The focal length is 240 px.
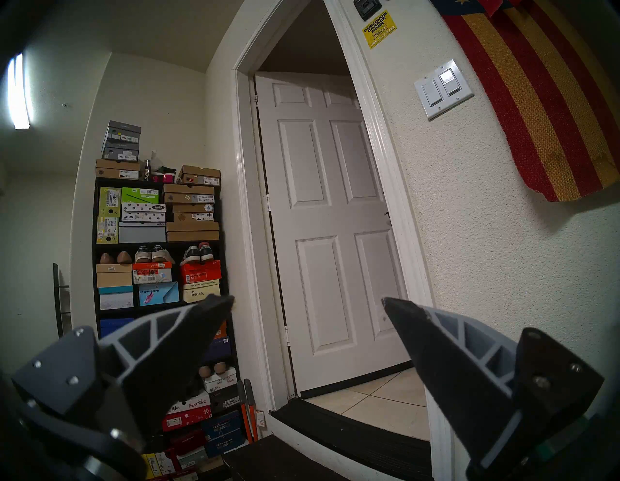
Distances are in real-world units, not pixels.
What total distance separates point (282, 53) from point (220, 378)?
2.067m

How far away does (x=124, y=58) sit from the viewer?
1.563 meters

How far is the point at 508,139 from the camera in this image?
0.368m

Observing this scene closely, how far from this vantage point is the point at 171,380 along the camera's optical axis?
0.070m

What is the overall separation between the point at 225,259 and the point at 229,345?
1.742 feet

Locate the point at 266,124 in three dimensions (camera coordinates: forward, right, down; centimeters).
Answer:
(141.7, -25.7, -71.3)

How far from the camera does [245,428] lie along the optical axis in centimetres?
120.8

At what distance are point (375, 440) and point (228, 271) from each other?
113.6 cm

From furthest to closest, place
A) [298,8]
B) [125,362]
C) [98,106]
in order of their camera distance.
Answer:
[98,106] > [298,8] > [125,362]

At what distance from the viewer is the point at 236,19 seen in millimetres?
1516

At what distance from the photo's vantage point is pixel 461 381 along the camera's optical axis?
6.7 cm

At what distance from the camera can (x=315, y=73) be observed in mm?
1614

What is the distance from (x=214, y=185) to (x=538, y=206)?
62.58 inches

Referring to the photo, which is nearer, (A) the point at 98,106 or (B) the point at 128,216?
(B) the point at 128,216

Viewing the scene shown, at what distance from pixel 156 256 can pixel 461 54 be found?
149.4 cm

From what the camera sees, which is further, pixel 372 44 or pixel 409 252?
pixel 372 44

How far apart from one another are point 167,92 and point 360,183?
1.786 metres

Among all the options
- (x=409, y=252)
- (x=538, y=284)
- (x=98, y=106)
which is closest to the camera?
(x=538, y=284)

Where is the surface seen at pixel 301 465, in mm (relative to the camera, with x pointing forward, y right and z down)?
(803, -24, 910)

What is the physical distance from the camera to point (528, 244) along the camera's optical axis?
1.217 ft

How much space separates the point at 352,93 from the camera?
162.4 cm

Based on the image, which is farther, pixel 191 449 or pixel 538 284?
pixel 191 449

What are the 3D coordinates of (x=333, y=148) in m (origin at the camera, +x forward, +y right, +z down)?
(1.466, 0.162, -0.576)
